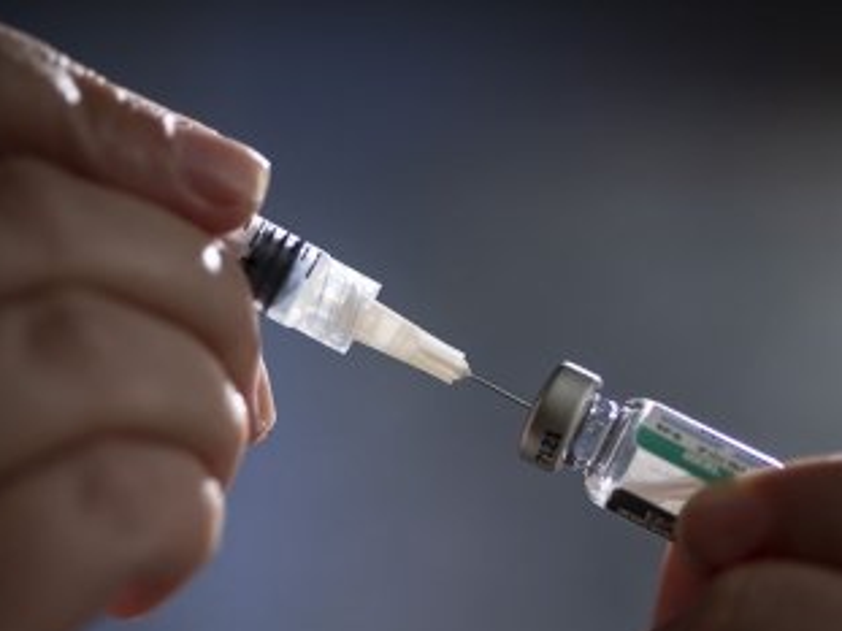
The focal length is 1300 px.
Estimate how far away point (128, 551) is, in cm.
11.9
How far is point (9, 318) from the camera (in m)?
0.122
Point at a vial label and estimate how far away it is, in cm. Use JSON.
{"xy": [675, 467], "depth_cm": 16.3}
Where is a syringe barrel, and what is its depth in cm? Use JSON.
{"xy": [304, 285], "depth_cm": 16.2}
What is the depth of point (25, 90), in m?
0.130
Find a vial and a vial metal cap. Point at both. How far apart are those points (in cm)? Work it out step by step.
Vial: pixel (629, 448), depth ~ 17.1 cm
Vial metal cap: pixel (559, 415), depth ~ 16.4 cm
Offset in the image plane ~ 1.1 cm
Depth offset = 17.1 - 16.4 = 0.7 cm
Straight-line distance = sqrt(offset in the image plane**2 + depth offset**2) = sqrt(1.1**2 + 0.7**2) = 1.3 cm
